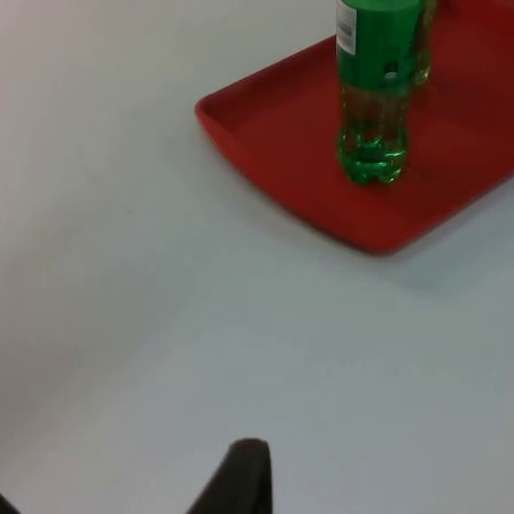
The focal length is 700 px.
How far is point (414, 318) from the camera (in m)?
0.50
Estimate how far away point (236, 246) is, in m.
0.56
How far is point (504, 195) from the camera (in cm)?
58.2
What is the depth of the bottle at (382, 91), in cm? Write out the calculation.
Actual span ≈ 5.3 cm
Opposite edges: (340, 91), (410, 91)
Span in the image = 410 - 340 = 70 px
Distance from the camera = focal length * actual span / span in the image = 700 * 5.3 / 70 = 53.0 cm
